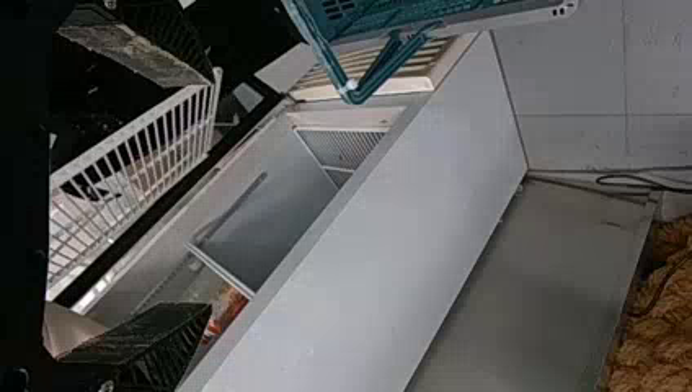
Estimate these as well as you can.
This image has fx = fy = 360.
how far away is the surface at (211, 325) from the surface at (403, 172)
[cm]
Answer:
Straight line: 50 centimeters.
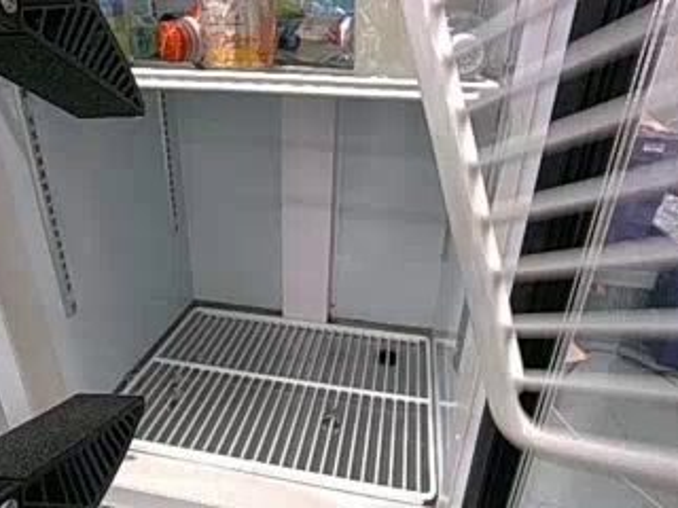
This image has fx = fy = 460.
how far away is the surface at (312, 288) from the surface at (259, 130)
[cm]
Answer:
Straight line: 30 centimeters.
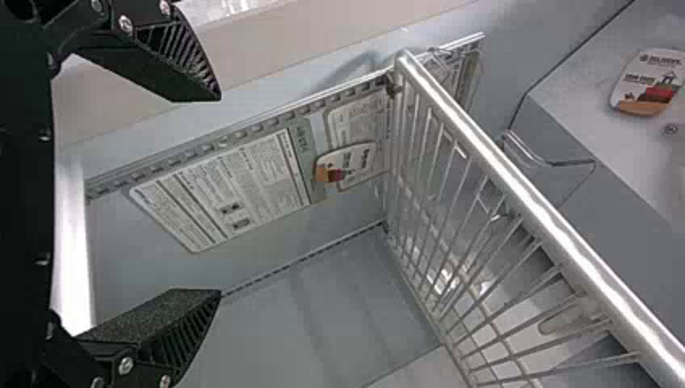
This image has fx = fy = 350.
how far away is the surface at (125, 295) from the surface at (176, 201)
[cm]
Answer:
Straight line: 16 centimeters.
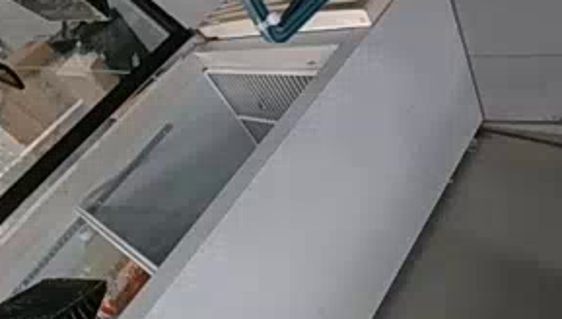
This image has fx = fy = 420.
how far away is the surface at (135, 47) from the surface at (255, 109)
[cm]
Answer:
Straight line: 33 centimeters.
